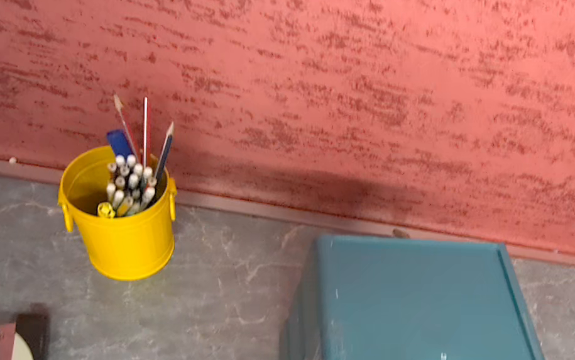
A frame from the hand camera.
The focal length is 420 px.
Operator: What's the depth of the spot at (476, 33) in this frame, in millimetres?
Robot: About 428 millimetres.
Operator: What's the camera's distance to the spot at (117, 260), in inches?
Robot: Roughly 20.1 inches.
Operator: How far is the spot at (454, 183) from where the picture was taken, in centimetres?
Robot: About 59.0 centimetres.
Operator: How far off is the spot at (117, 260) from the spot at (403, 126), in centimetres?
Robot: Approximately 36.1 centimetres.
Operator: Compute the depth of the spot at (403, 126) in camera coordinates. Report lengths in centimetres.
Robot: The camera is 52.5 centimetres from the spot at (403, 126).
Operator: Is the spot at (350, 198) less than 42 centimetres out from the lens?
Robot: No.
